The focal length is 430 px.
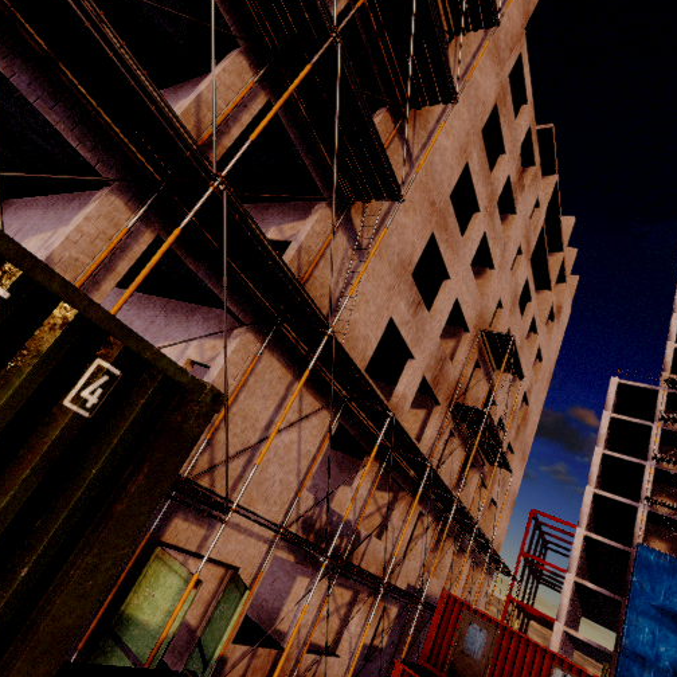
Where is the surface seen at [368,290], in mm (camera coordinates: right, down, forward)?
(894, -1520, 13332)

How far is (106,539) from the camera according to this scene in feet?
6.47

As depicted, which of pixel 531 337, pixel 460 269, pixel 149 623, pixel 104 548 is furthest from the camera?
pixel 531 337

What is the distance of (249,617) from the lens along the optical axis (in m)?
18.5

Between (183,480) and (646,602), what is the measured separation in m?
42.2

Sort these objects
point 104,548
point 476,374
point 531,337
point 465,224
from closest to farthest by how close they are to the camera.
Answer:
point 104,548
point 465,224
point 476,374
point 531,337

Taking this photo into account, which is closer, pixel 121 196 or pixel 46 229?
pixel 121 196

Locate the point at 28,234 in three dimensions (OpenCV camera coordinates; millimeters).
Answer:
(-6536, -2209, 8472)

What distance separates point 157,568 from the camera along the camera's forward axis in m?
8.40

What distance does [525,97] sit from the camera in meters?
22.5

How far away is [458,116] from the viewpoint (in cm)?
1636

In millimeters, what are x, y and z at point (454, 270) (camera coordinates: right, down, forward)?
(4857, -2943, 18494)

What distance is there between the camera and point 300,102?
30.5 feet

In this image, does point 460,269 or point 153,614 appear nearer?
point 153,614

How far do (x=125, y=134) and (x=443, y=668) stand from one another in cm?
1920

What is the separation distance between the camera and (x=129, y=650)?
775 centimetres

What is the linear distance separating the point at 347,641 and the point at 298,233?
48.4ft

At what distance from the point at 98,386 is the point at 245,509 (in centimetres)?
922

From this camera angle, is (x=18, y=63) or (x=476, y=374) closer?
(x=18, y=63)

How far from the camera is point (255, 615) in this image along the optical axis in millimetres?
18437

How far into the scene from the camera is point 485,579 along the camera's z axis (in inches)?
1249

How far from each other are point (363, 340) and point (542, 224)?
835 inches

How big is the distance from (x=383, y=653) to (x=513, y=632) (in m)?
5.94
